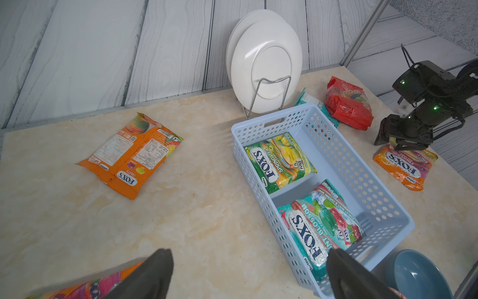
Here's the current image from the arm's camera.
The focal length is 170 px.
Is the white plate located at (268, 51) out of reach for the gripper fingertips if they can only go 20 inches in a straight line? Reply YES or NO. NO
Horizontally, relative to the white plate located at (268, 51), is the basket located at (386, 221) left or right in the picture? right
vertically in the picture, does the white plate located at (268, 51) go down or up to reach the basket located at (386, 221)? down
